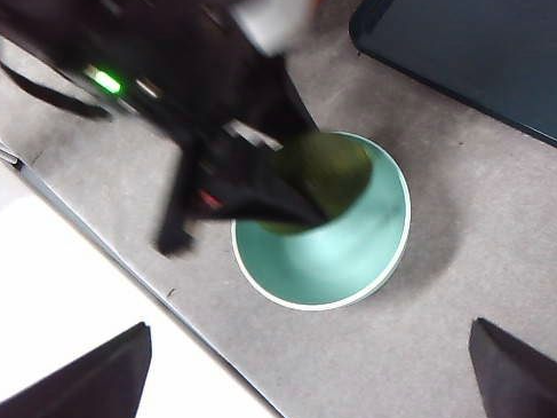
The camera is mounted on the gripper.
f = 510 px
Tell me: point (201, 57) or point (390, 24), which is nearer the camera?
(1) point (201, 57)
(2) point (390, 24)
1
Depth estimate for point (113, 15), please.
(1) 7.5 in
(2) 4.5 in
1
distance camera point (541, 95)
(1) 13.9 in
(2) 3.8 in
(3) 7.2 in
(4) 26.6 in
1
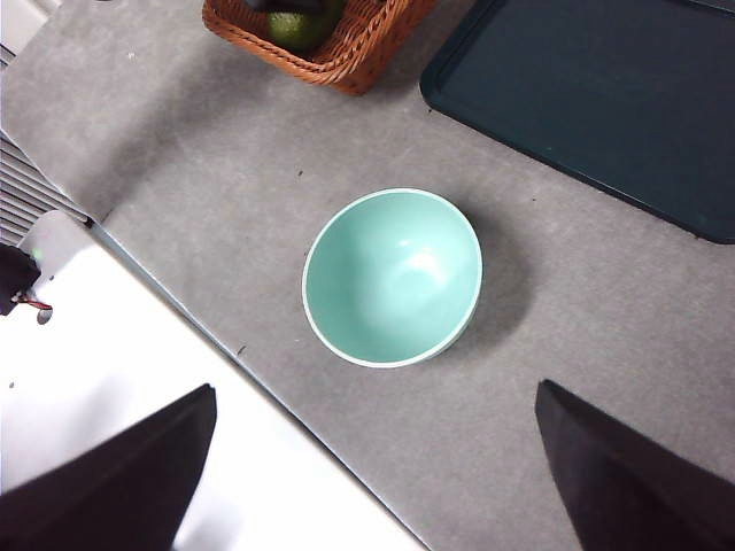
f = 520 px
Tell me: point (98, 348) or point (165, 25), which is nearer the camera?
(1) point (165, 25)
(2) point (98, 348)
2
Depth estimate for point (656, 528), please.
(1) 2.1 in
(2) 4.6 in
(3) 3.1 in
3
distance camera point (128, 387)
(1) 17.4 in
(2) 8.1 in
1
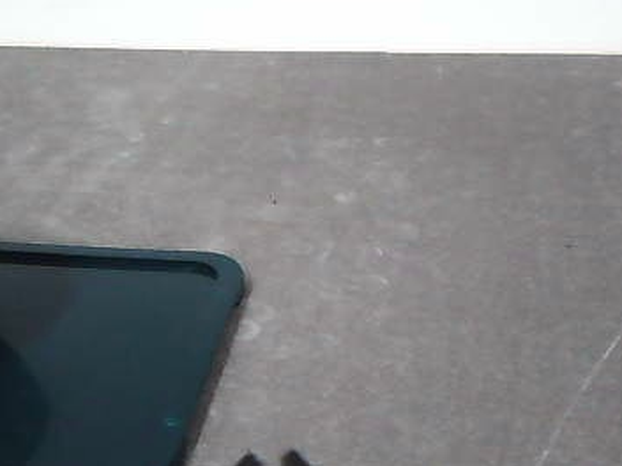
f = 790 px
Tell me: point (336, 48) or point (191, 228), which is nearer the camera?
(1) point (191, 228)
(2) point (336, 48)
1
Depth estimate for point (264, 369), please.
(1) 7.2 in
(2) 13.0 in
2
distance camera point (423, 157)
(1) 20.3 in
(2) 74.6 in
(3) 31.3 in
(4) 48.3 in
1
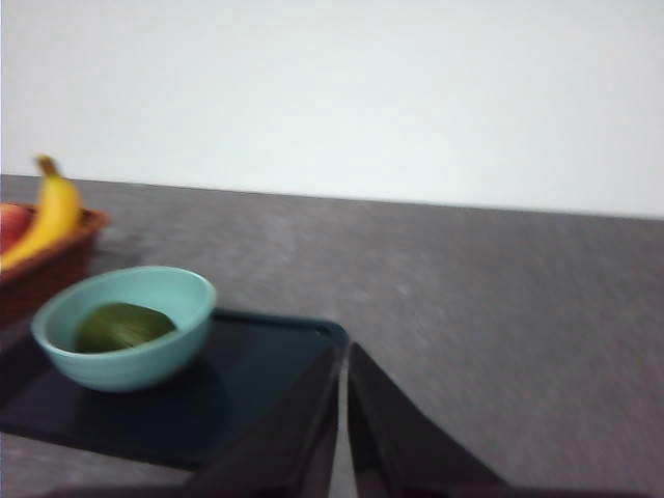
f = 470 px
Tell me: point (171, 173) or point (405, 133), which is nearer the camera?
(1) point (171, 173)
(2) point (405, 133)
2
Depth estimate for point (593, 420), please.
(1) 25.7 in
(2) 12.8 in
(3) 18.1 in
2
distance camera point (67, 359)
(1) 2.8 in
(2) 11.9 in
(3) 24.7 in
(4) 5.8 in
2
